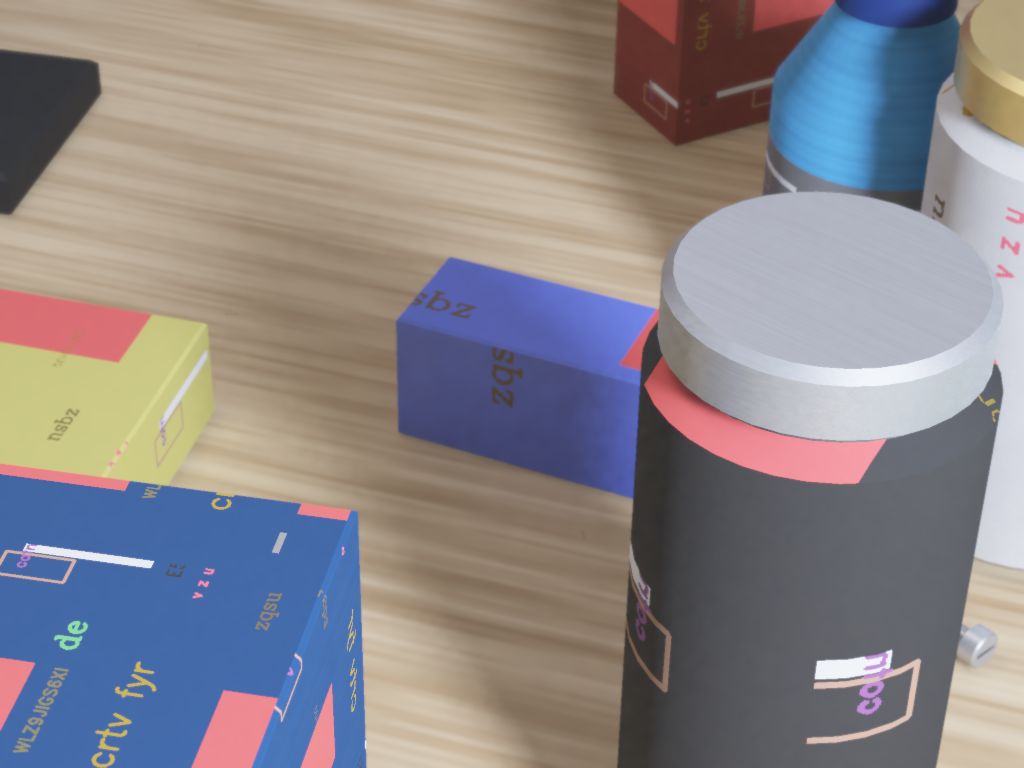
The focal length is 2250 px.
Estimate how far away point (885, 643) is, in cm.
39.4
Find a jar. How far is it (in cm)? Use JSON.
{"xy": [807, 487], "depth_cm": 37.1}
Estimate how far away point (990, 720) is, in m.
0.506
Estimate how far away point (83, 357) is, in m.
0.563
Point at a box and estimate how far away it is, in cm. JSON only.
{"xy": [524, 373], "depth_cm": 55.8}
